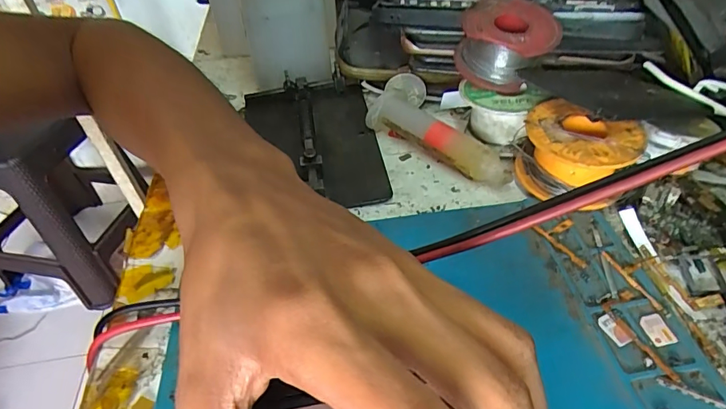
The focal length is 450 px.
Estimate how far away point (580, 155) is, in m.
0.206
